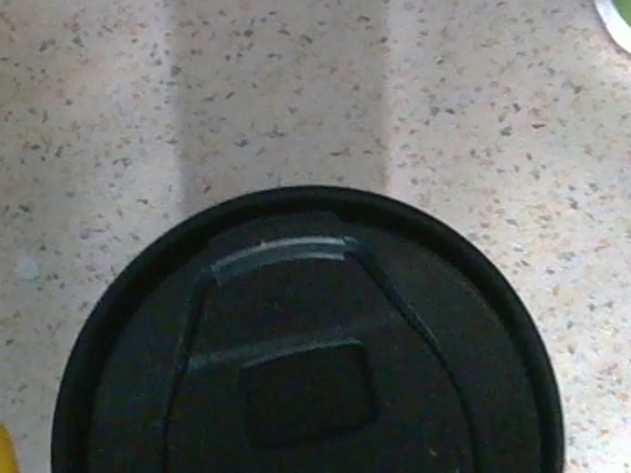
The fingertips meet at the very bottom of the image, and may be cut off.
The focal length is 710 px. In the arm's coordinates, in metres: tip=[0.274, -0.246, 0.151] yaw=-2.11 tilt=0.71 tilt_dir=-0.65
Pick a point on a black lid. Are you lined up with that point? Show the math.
Black lid: at (307, 441)
Spot straight below the gripper: (320, 450)
Gap right in the picture ≈ -0.002 m
Gap up in the picture ≈ 0.001 m
Picture right, in the arm's axes = (cos(yaw), sin(yaw)) = (cos(-2.11), sin(-2.11)) = (-0.513, -0.858)
Picture up, in the arm's axes = (-sin(yaw), cos(yaw)) = (0.858, -0.513)
Move = gap right · picture right + gap up · picture up = -0.002 · (-0.513, -0.858) + 0.001 · (0.858, -0.513) = (0.002, 0.001) m
New position = tip + move = (0.274, -0.246) + (0.002, 0.001) = (0.276, -0.245) m
Distance to move = √(0.002² + 0.001²) = 0.002 m
Lined up (within 0.02 m)? 0.002 < 0.02, so yes
